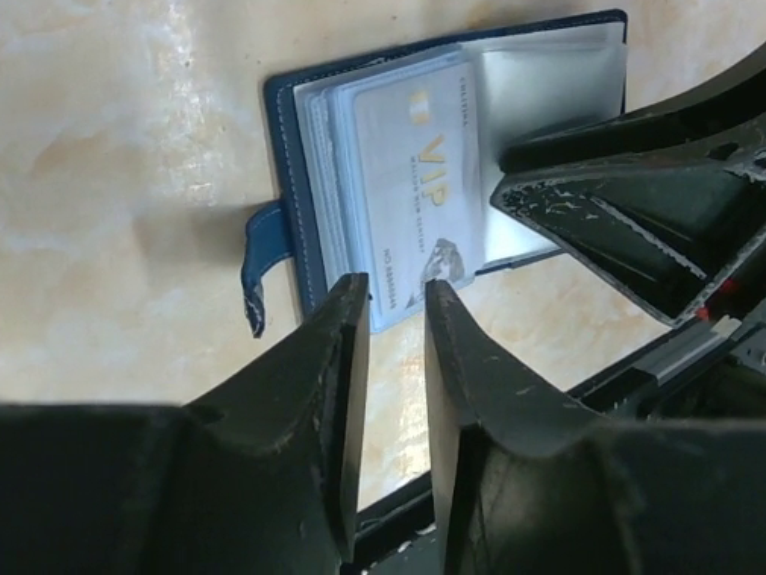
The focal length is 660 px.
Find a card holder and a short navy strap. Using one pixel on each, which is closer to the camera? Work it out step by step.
Card holder: at (530, 100), depth ≈ 26.1 cm
Short navy strap: at (266, 252), depth ≈ 21.8 cm
Compare the depths: 21.8 < 26.1
Closer to the camera: short navy strap
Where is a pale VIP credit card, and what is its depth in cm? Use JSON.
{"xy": [414, 116], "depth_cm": 22.7}
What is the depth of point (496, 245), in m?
0.277
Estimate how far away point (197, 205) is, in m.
0.202
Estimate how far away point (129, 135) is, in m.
0.183
